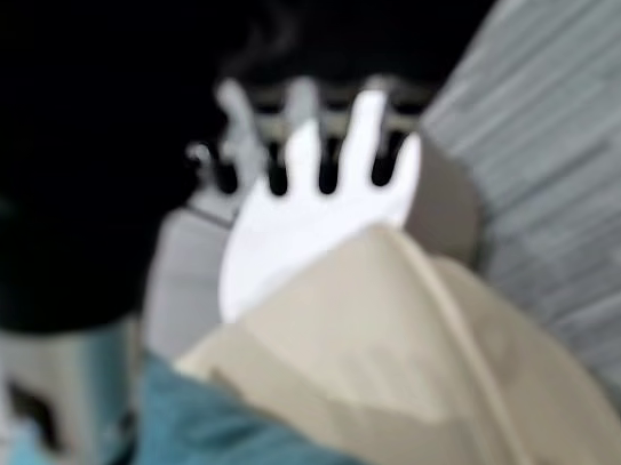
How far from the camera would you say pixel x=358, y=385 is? Its depth is about 0.17 metres.
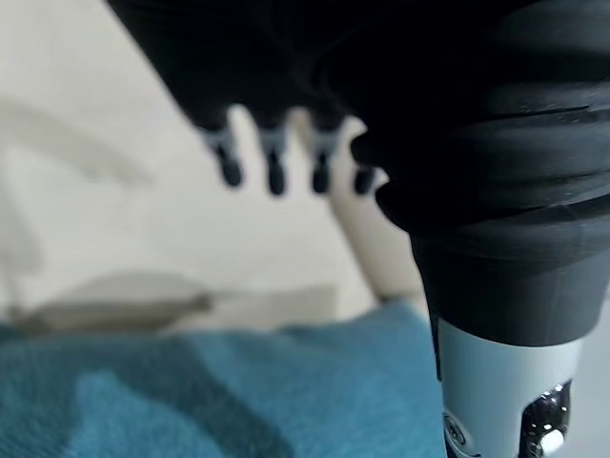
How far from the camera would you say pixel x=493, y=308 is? Its depth is about 0.07 metres.
